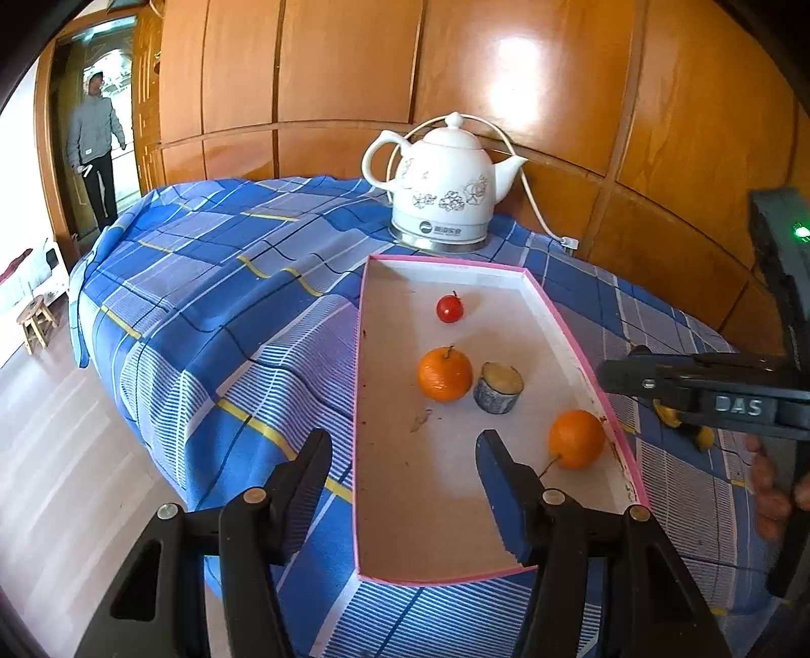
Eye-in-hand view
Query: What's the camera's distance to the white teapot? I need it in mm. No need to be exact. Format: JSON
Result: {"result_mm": 352}
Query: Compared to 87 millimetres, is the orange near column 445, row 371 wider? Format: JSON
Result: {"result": false}
